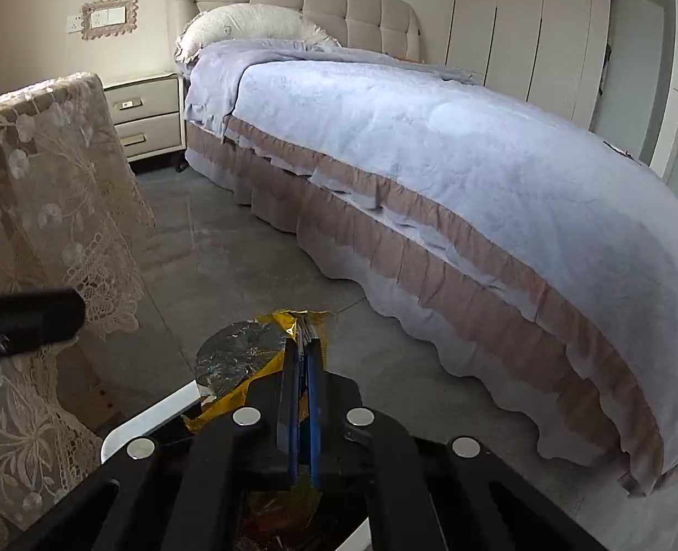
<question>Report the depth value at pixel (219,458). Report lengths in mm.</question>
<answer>61 millimeters or so.</answer>
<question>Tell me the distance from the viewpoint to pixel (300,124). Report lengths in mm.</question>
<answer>Estimated at 742 millimeters.</answer>
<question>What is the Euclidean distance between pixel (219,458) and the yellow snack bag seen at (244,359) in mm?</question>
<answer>I'd say 65 millimeters.</answer>
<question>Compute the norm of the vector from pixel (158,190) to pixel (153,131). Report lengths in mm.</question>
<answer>The distance is about 258 millimeters.</answer>
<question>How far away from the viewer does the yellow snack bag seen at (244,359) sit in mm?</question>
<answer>Estimated at 125 millimeters.</answer>
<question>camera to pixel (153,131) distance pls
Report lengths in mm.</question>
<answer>Close to 1141 millimeters.</answer>
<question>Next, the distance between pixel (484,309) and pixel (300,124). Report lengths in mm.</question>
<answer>Close to 571 millimeters.</answer>
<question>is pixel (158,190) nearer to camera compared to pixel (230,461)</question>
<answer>no</answer>
